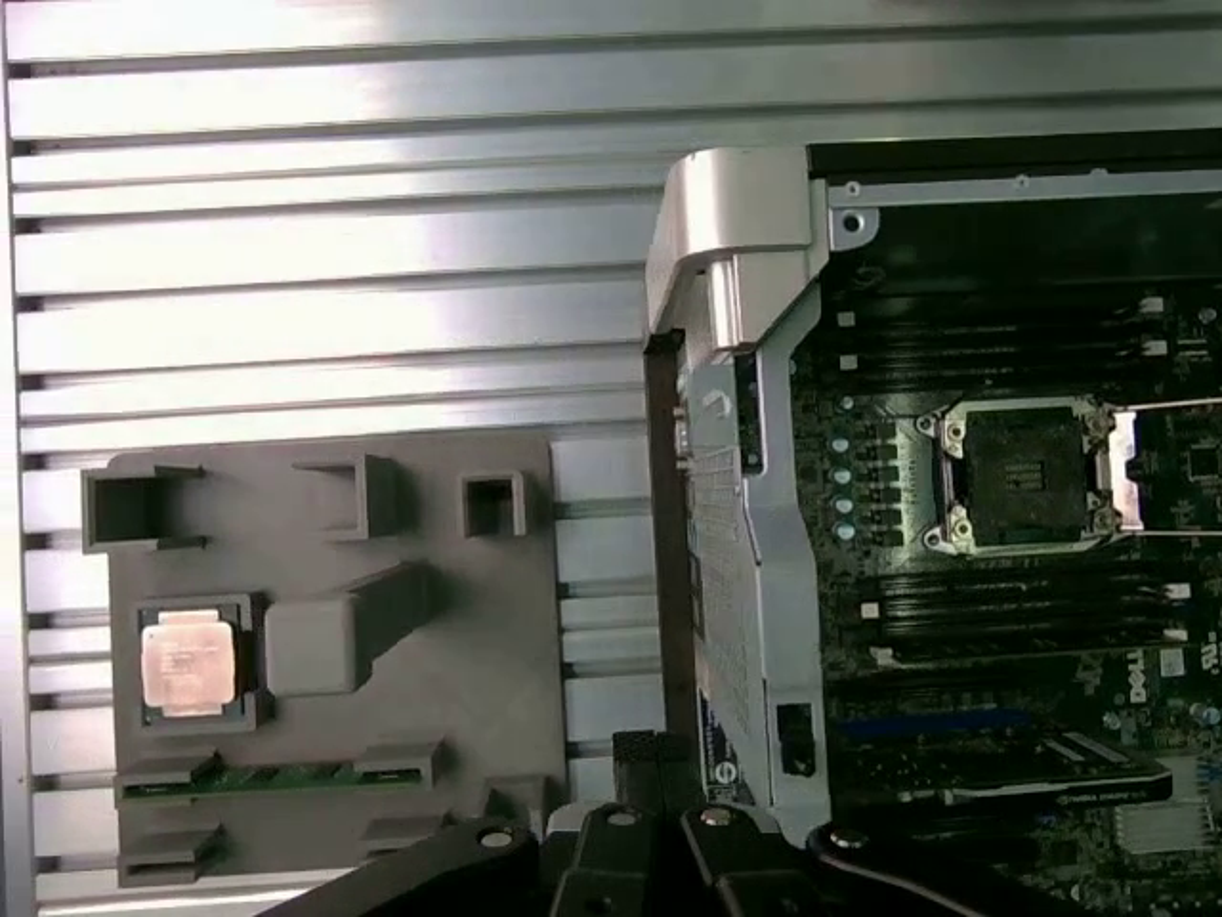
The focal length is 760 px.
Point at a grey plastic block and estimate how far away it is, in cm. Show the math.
Location: (325, 640)
Edges: (336, 594), (363, 682)
Size in the image = sqrt((363 - 336)**2 + (682 - 594)**2) = 92 px
Real size ~ 2.9 cm
Distance = focal length * real size / size in the image = 760 * 2.9 / 92 = 24.0 cm
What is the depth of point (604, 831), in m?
0.105
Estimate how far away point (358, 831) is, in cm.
36.7
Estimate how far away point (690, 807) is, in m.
0.125
